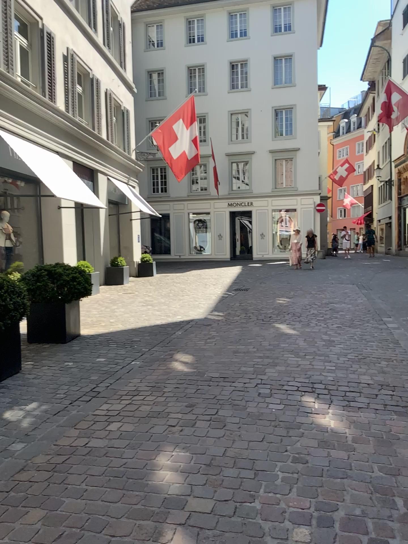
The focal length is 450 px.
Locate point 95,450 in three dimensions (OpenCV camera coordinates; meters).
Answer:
(-0.66, 1.10, 2.75)

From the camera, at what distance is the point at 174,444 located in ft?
9.16

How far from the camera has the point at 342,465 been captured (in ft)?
8.21

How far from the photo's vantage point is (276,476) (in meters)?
2.40

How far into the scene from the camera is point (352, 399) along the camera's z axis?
138 inches

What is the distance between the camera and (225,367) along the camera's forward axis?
4.39 metres

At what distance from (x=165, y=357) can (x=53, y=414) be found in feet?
5.39

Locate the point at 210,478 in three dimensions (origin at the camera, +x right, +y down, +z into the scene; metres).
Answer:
(0.03, 1.10, 2.39)

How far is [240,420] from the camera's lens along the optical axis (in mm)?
3115

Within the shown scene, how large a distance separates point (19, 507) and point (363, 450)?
191 cm

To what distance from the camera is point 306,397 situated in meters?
3.55

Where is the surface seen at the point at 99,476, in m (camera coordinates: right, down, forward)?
(-0.57, 1.11, 2.45)

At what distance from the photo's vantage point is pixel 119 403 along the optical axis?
11.6 ft

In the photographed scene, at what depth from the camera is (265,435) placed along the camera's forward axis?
2.88 metres

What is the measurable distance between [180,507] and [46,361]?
3.14m
